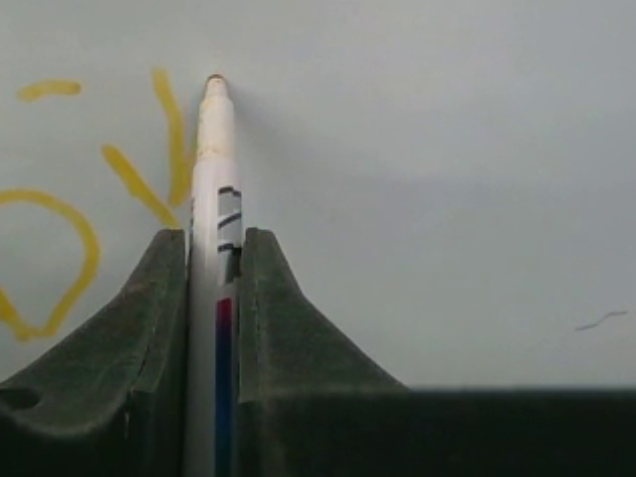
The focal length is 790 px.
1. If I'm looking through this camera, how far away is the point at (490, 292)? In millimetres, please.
240 mm
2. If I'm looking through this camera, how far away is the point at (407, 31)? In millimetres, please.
183 mm
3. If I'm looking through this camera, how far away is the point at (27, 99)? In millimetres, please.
174 mm
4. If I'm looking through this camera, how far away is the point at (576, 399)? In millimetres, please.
37 mm
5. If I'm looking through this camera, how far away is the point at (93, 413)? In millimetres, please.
72 mm
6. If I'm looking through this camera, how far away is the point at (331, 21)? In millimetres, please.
177 mm
